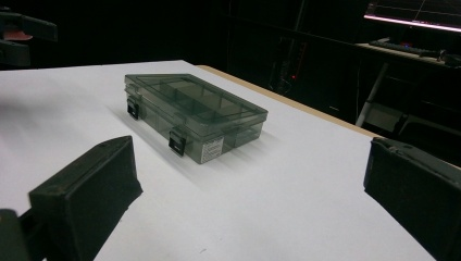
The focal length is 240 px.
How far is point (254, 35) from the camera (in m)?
1.721
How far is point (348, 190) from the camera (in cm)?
29.4
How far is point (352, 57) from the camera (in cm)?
164.6
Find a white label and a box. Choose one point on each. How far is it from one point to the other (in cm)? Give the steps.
White label: at (212, 149), depth ≈ 29.6 cm
Box: at (207, 121), depth ≈ 27.9 cm
Gap across the image ≈ 3.5 cm
Depth gap = 29.6 - 27.9 = 1.7 cm
Total distance = sqrt(gap across the image^2 + depth gap^2) = sqrt(3.5^2 + 1.7^2) = 3.9 cm
